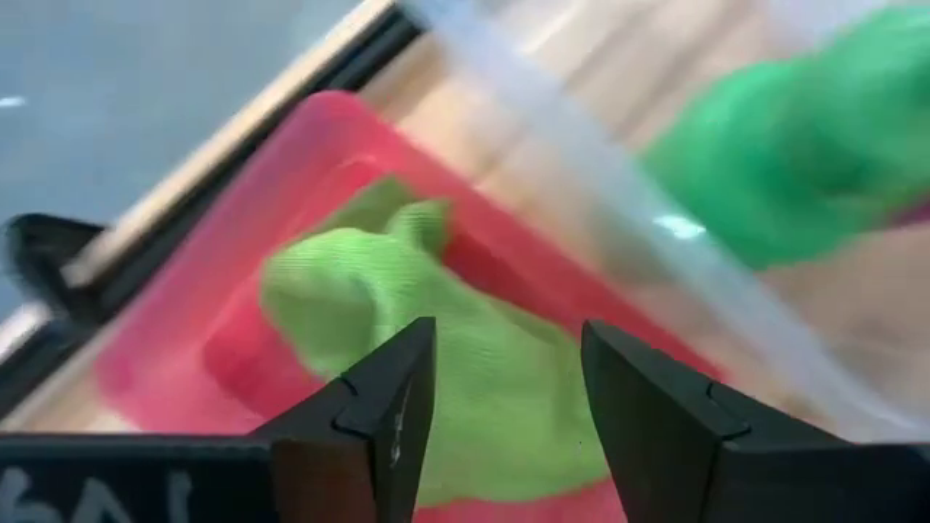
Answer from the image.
Suppose a camera move to centre the green bottle at (789, 159) is too large. Which side of centre will the green bottle at (789, 159) end up on, left or right? Answer: left
Bucketing x into two bins where bin 0 is the left half, which does the green bottle at (789, 159) fall in, column 0 or column 1? Answer: column 1
